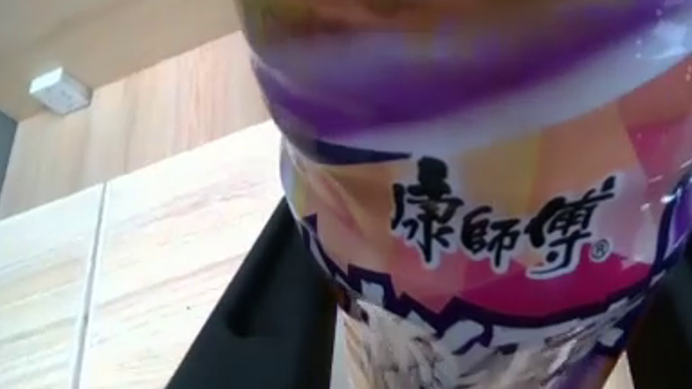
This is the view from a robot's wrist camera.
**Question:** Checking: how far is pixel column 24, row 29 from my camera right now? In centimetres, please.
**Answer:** Around 123.4 centimetres

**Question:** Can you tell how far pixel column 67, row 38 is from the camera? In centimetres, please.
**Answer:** Around 125.4 centimetres

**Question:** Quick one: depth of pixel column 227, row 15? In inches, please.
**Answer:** Around 48.8 inches

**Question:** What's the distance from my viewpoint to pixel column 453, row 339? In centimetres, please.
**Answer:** Around 8.0 centimetres

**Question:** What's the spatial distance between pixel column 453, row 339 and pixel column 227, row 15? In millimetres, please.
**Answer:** Around 1247 millimetres

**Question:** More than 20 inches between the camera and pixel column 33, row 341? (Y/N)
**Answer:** N

